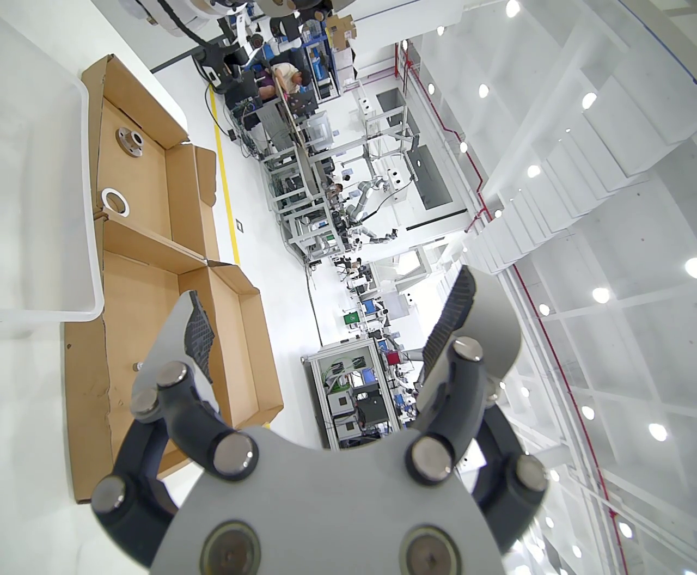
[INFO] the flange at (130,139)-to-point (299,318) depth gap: 2.9m
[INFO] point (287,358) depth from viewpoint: 2.7m
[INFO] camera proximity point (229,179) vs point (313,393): point (229,179)
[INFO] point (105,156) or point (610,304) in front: point (105,156)
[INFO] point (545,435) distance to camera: 5.5m
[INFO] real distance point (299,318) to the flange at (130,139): 3.1m
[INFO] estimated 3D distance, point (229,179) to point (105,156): 2.5m
